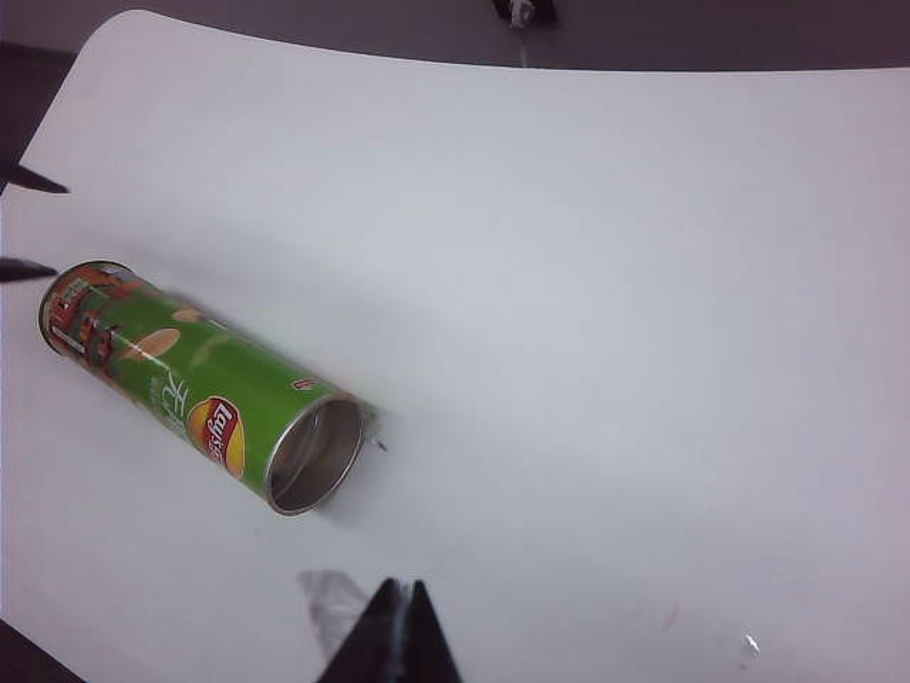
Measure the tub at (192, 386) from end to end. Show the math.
Physical span ≈ 21.5 cm
Edge pixels: (48, 287), (347, 475)
Span in pixels = √((347 − 48)² + (475 − 287)²) = 353 px
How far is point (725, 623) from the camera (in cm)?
28.7
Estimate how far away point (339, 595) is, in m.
0.348
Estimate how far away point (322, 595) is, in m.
0.351
